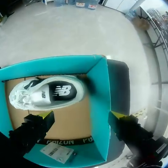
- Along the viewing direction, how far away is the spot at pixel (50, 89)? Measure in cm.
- Approx. 19.8 centimetres
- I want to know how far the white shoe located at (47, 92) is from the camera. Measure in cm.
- Approx. 18.2 centimetres
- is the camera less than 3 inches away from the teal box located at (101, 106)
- Nope
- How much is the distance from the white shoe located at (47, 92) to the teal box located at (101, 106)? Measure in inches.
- Approx. 5.5 inches
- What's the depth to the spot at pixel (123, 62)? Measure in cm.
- Approx. 32.4 centimetres
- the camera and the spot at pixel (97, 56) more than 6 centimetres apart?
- Yep
